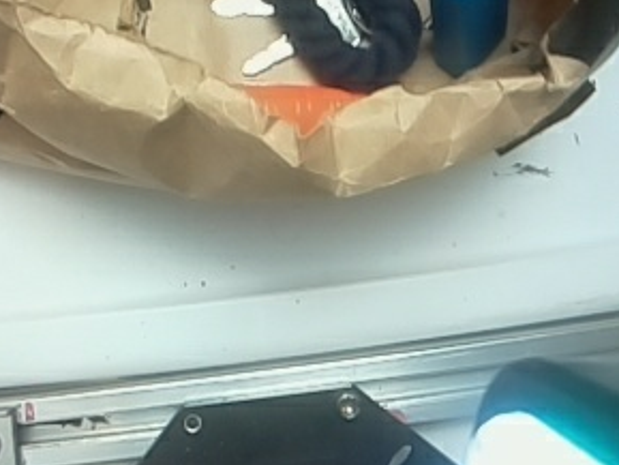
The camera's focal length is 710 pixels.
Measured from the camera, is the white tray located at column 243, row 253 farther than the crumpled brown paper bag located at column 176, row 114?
Yes
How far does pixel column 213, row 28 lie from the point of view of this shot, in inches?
11.0 in
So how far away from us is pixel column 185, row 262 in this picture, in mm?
278 mm
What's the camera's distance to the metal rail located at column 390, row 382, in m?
0.292 m
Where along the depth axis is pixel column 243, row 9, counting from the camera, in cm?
28.1 cm
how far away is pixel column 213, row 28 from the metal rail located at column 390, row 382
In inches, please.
6.2 in
